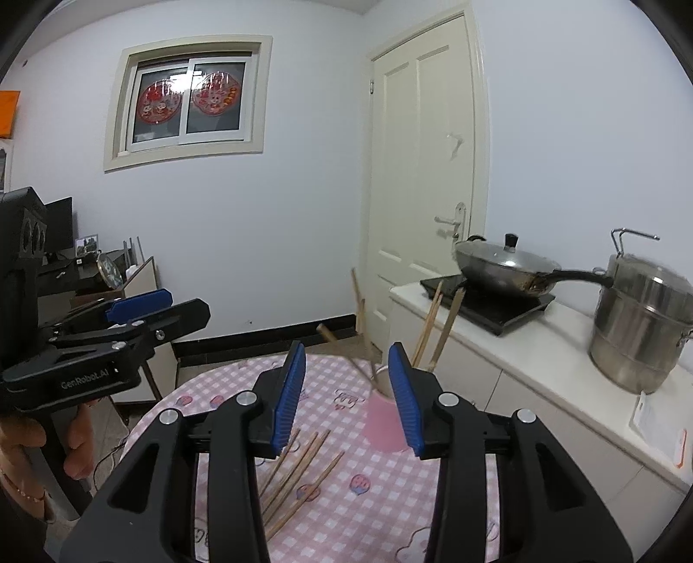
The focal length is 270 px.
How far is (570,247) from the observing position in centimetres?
62.4

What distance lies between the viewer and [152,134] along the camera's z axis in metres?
1.153

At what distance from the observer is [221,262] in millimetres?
1523

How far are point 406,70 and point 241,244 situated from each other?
143.1 centimetres

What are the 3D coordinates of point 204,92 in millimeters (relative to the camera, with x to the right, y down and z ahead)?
(-879, -1191, 1193)

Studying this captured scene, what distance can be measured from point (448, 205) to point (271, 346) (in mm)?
1421

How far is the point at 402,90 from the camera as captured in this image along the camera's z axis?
1.203 metres

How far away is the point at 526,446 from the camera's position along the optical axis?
0.053 meters

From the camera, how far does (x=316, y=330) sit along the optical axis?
1952mm

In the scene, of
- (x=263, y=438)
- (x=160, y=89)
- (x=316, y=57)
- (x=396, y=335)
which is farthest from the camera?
(x=316, y=57)

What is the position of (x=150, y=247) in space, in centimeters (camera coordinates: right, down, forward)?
(-116.9, -21.1, 129.2)

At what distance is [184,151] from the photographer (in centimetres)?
122.4

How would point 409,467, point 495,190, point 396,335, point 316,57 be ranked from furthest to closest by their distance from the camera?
point 316,57 > point 495,190 > point 396,335 > point 409,467

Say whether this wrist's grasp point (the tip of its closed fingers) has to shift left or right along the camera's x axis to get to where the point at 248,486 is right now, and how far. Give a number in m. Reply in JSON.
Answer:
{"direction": "left", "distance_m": 0.024}

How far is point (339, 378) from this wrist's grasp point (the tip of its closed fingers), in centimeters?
38.9

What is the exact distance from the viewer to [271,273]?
1.691 meters

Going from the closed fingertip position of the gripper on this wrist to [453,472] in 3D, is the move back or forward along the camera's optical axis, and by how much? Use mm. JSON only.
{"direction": "back", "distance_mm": 80}

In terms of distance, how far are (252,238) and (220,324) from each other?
610mm

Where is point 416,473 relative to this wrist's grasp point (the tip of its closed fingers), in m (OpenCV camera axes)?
(0.096, 0.221, 0.157)

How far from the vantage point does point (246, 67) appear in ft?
4.024

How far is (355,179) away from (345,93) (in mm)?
622

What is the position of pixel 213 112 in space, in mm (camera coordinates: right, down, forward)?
(-816, -1052, 1271)

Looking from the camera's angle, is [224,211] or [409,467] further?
[224,211]

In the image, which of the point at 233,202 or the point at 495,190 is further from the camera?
the point at 233,202

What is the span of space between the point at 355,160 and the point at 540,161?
1.241 m

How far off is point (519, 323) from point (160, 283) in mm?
1779

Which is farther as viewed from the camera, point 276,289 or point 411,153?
point 276,289
